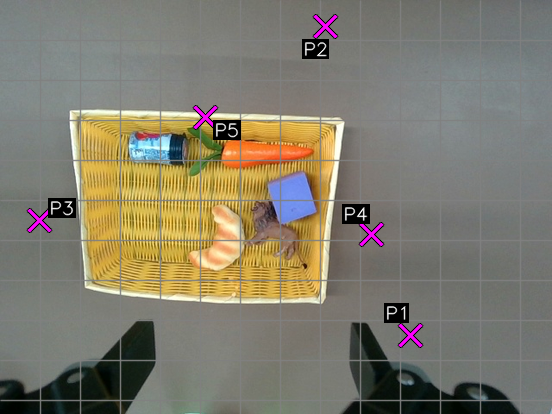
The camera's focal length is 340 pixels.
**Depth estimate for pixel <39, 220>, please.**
Judging by eye, pixel <39, 220> is 57.1 cm from the camera.

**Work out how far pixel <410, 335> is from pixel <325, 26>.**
A string stretched from pixel <410, 335> to pixel <325, 26> would measure 55.8 cm.

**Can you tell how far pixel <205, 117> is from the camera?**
From where the picture was taken, pixel <205, 117> is about 47.0 cm away.

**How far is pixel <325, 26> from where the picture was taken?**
The camera is separated from pixel <325, 26> by 50.9 cm.

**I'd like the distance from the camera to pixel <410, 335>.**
The depth at pixel <410, 335> is 62.2 cm.

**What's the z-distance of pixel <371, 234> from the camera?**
From the lens, pixel <371, 234> is about 58.0 cm away.

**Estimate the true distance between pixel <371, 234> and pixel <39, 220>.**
Straight-line distance, pixel <371, 234> to pixel <39, 220>: 57.5 cm.

